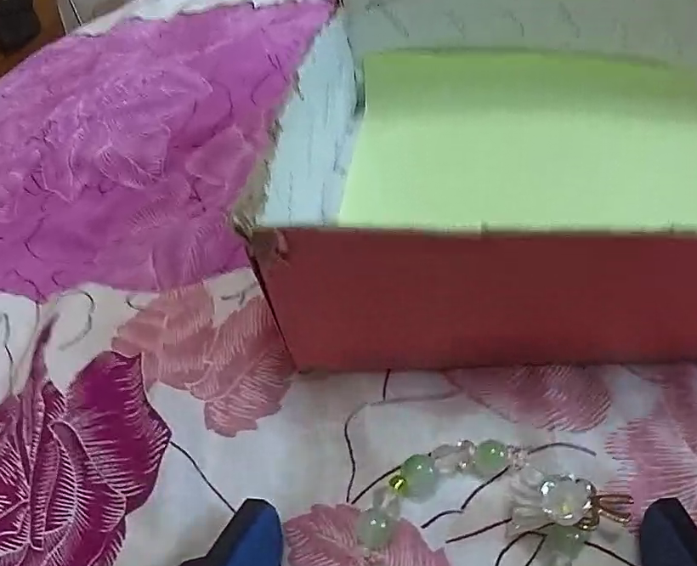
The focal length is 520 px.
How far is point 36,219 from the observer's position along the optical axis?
0.697ft

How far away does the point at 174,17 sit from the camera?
1.571 feet

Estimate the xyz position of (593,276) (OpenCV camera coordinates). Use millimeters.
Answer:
(46, -2, 91)

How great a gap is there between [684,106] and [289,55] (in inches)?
8.22

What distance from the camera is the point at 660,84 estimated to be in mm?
207

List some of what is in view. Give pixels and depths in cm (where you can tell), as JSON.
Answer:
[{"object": "green bead bracelet", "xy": [465, 556]}, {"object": "pale green liner", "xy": [575, 148], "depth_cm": 19.2}, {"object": "bedspread", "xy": [65, 360], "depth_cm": 13.9}, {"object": "red box", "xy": [635, 309], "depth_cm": 9.7}]

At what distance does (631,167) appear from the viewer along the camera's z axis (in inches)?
7.11

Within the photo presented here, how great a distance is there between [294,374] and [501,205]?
9.1 cm

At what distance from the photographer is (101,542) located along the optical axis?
9.8 centimetres

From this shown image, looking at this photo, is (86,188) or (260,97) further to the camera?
(260,97)

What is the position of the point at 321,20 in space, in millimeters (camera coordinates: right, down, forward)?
(-24, -166, 301)

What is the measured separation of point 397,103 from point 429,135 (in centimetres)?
3.1

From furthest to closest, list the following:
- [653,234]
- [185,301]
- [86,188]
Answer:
[86,188]
[185,301]
[653,234]

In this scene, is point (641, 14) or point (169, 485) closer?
point (169, 485)

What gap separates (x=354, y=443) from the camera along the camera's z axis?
0.113 meters

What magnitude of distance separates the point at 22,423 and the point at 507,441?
13.5cm

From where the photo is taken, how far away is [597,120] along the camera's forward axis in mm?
207

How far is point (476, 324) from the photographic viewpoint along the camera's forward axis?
10.8 cm
